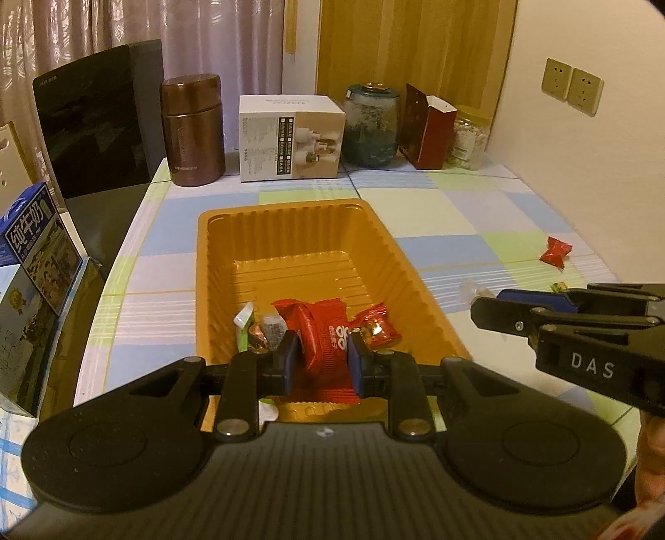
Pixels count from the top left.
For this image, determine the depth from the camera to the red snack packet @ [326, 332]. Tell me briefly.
Roughly 0.148m from the viewpoint.
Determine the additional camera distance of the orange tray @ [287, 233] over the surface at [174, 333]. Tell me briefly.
Approximately 0.086m.
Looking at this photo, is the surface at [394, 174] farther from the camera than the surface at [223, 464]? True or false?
true
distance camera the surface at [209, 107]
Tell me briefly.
It's 0.453m away.
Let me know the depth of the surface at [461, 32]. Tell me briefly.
About 0.528m from the camera.
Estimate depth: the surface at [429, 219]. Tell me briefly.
Estimated at 0.489m.
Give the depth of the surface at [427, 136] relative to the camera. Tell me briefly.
The depth is 0.570m.
